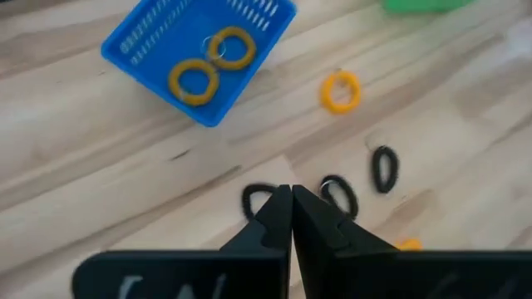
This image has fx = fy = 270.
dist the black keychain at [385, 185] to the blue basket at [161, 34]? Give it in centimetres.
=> 31.1 centimetres
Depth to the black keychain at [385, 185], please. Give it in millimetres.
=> 338 millimetres, roughly.
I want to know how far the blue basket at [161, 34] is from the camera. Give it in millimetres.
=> About 274 millimetres from the camera.
